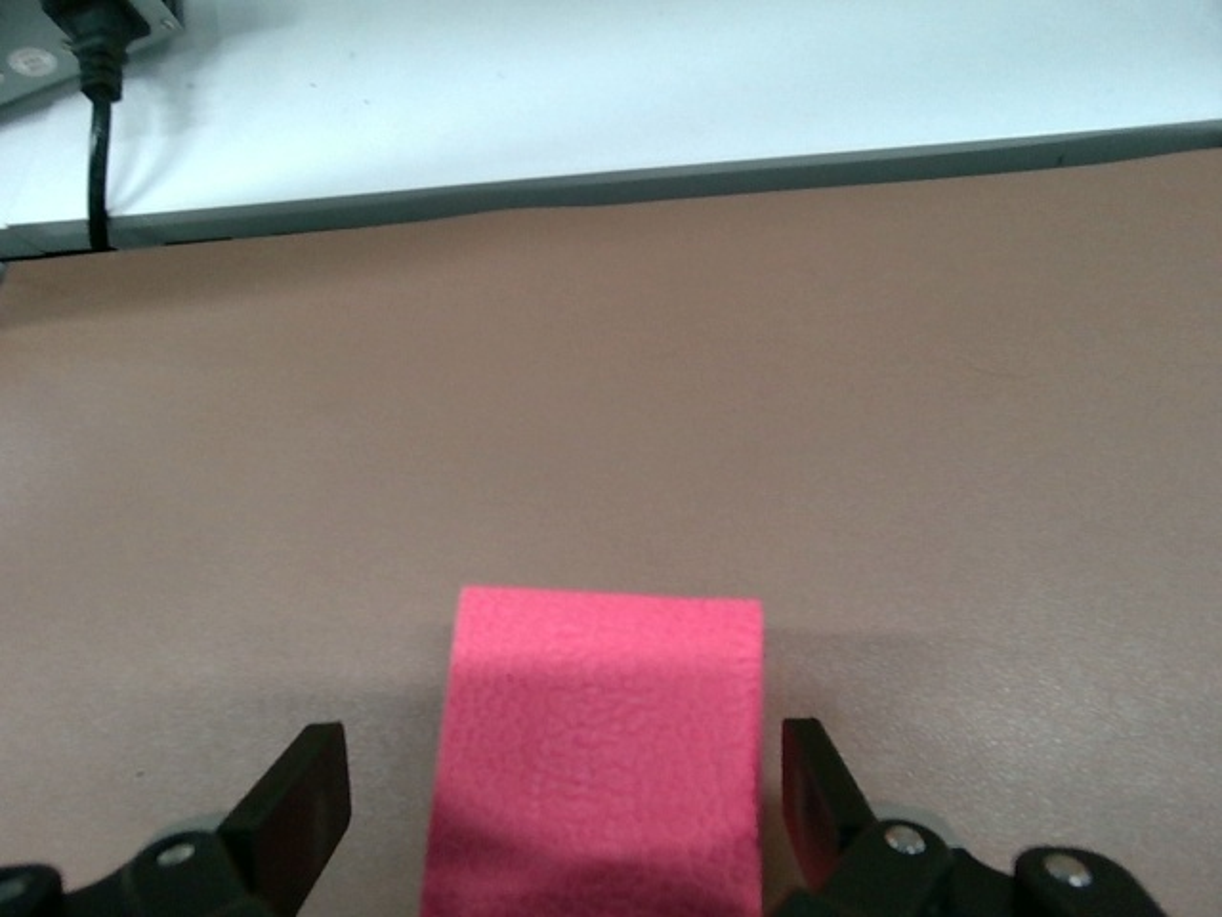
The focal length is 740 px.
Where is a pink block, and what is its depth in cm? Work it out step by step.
Pixel: (600, 759)
Edges: (440, 752), (758, 752)
Apparent size = 758 − 440 = 318 px
Actual size ≈ 5.8 cm
Distance = focal length × actual size / apparent size = 740 × 5.8 / 318 = 13.5 cm
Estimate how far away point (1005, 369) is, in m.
0.204
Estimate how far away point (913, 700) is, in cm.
17.9
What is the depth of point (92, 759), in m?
0.211
